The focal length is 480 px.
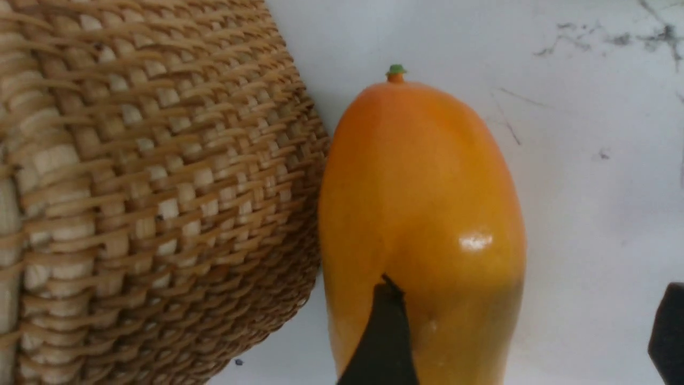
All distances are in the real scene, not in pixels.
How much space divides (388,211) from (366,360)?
0.042 m

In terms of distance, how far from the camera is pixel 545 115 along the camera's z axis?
0.519ft

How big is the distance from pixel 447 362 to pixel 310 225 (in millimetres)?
65

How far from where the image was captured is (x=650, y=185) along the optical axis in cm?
14.8

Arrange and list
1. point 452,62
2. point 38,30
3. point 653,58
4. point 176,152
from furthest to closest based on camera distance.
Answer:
point 452,62 → point 653,58 → point 176,152 → point 38,30

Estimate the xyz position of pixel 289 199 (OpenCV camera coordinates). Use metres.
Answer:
(-0.018, 0.000, 0.150)

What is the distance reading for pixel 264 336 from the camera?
0.524 feet

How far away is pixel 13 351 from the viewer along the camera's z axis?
8.6 centimetres

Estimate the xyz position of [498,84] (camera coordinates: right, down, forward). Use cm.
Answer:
(5.1, -3.9, 16.3)

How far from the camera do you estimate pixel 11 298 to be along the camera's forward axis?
8.3 centimetres

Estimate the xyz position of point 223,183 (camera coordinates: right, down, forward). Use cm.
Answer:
(-3.1, -0.4, 12.2)

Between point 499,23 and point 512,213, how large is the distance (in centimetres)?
7.2

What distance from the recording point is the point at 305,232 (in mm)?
161

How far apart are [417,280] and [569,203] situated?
0.072m

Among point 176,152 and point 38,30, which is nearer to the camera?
point 38,30

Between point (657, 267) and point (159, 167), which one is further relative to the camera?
point (657, 267)

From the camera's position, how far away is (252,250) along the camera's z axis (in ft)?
0.444

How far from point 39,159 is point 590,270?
15.4cm

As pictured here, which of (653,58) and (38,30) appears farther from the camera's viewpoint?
(653,58)

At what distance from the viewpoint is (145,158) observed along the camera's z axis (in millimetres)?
103

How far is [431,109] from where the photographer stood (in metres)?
0.127

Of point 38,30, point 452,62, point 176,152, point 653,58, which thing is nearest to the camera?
point 38,30

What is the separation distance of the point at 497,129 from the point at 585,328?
0.072m
